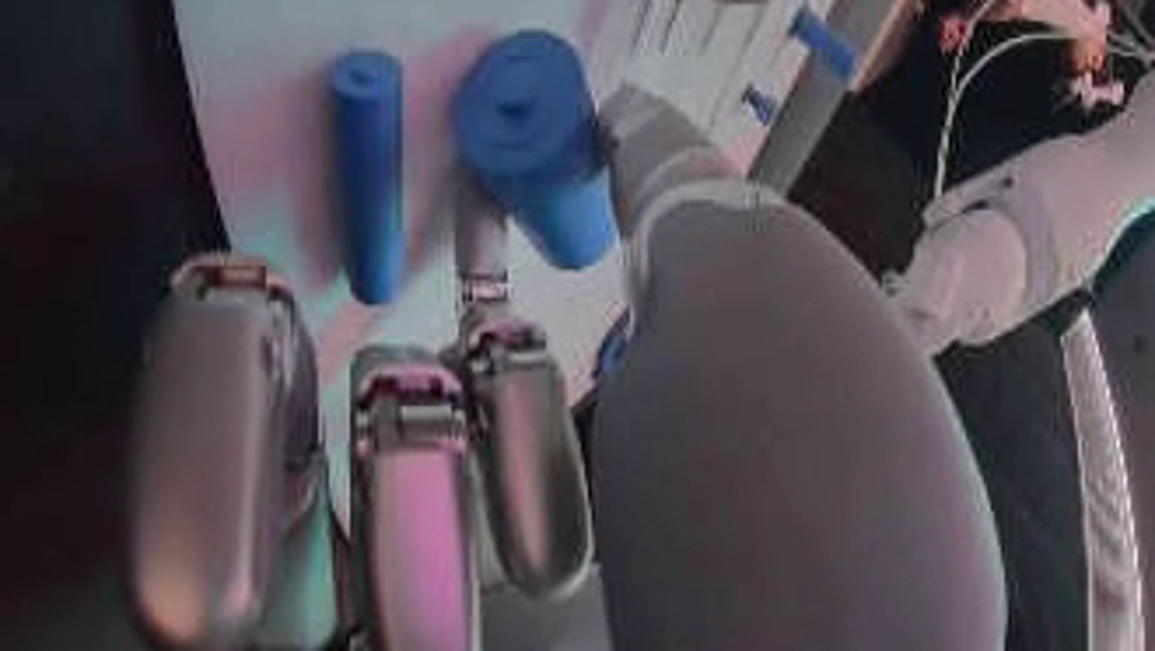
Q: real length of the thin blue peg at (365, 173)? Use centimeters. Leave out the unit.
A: 4.8
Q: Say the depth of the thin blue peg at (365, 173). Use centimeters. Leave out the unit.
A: 8.5
